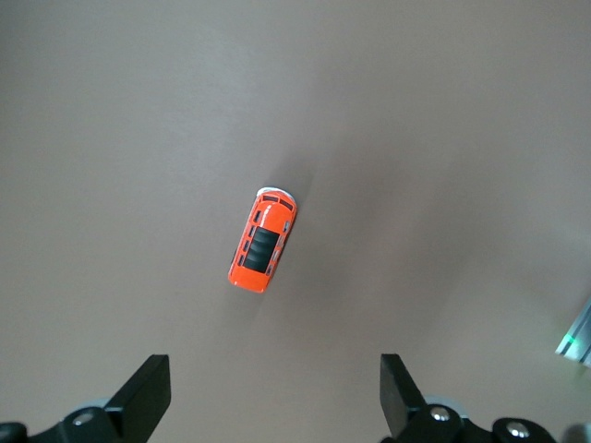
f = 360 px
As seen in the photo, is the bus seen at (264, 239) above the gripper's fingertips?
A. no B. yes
B. yes
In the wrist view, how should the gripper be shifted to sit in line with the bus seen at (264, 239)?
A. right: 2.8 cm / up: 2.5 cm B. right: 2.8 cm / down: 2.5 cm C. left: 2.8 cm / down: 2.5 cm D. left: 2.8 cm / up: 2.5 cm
D. left: 2.8 cm / up: 2.5 cm
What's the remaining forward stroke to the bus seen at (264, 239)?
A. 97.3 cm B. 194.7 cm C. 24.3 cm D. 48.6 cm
C. 24.3 cm
